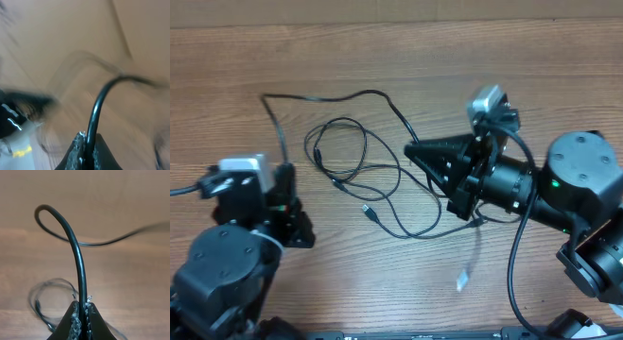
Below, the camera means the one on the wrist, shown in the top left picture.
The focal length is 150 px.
Can you estimate how far point 166,135 is from point 157,52?
(A) 46 centimetres
(B) 28 centimetres
(C) 75 centimetres
=> (A)
How far would I have to move to get from point 29,15 to point 48,48 in a straight line?
(A) 10 centimetres
(B) 18 centimetres
=> (B)
Roughly how far is point 29,26 from point 16,122 in the actual scene?
(A) 67 centimetres
(B) 121 centimetres
=> (A)
depth check: point 16,122 vs point 166,135, which is farther
(A) point 166,135
(B) point 16,122
=> (A)
Looking at this photo, what's the depth of point 48,48?
(A) 45 centimetres
(B) 84 centimetres
=> (B)
Say which is more distant from the camera: point 100,66 or point 29,15.
(A) point 100,66
(B) point 29,15
=> (A)
What's the distance to point 29,26 from the camera position?
(A) 111 centimetres
(B) 162 centimetres
(C) 236 centimetres
(D) 77 centimetres
=> (D)
